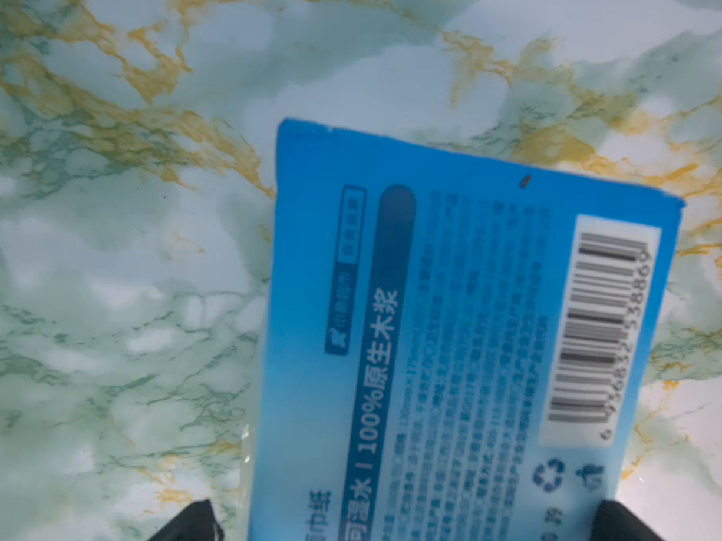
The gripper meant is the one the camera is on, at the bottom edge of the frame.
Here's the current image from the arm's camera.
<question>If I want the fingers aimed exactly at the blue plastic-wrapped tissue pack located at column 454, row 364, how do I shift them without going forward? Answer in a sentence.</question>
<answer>Pointing the fingers straight at the blue plastic-wrapped tissue pack located at column 454, row 364 calls for a shift of 12 millimeters right and 41 millimeters up.</answer>
